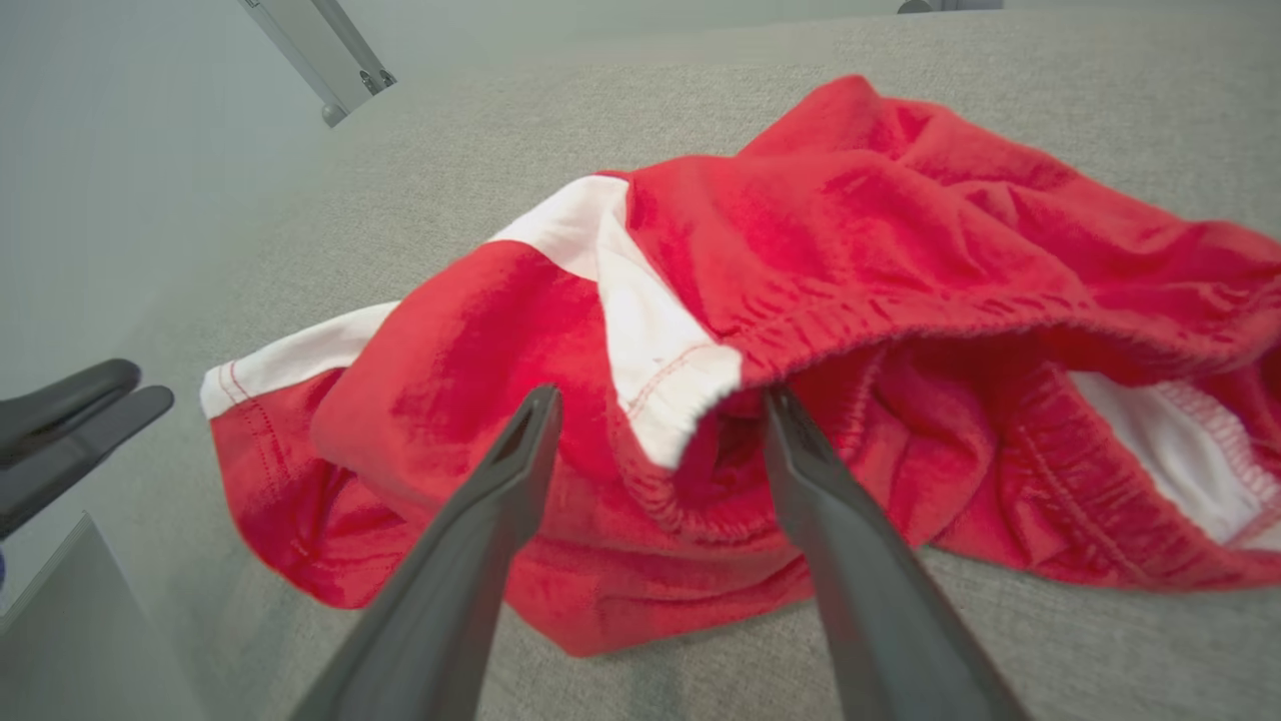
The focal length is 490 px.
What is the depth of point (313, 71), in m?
0.919
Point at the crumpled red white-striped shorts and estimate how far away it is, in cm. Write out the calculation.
Location: (481, 361)
Endpoints: (726, 156), (773, 609)
Size in pixels = sqrt((773 - 726)^2 + (609 - 156)^2) = 455 px
Actual size: about 12.1 cm
Depth = focal length * actual size / size in pixels = 490 * 12.1 / 455 = 13.0 cm
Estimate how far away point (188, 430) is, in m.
0.266
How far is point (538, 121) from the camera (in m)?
0.317
